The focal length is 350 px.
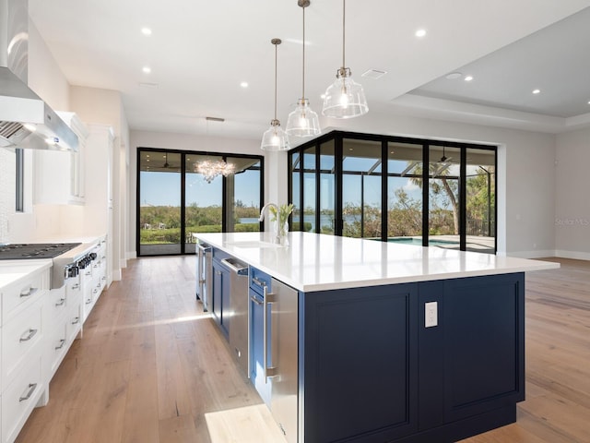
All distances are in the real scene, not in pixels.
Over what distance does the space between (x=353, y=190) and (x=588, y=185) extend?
5.77 meters

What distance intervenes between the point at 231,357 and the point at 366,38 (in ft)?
11.7

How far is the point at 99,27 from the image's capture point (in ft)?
12.1

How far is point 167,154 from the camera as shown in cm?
897

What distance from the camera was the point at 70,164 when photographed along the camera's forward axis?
4.00 meters

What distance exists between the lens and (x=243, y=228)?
984cm

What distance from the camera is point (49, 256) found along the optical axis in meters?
2.20

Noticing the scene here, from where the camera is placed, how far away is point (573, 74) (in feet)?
17.8

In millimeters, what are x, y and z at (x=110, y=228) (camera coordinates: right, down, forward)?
(-2841, 106, 5379)

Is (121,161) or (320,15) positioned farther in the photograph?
(121,161)

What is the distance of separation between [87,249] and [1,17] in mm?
1701

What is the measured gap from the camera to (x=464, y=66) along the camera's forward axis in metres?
5.15

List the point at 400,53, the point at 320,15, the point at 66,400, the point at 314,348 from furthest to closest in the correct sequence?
1. the point at 400,53
2. the point at 320,15
3. the point at 66,400
4. the point at 314,348

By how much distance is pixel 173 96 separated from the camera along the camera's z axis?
19.5 feet

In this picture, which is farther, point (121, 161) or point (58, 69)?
point (121, 161)

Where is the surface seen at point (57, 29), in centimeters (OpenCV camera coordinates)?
(-254, -205, 374)

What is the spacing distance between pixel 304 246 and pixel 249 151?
7.30 meters

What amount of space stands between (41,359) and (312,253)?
5.63 ft

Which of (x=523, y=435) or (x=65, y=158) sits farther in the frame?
(x=65, y=158)

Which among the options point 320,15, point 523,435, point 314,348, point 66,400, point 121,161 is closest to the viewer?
point 314,348

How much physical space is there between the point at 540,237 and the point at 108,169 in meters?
9.67

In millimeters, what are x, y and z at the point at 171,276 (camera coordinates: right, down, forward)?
(-2186, 967, 6168)

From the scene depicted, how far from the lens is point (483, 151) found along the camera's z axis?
8406 millimetres
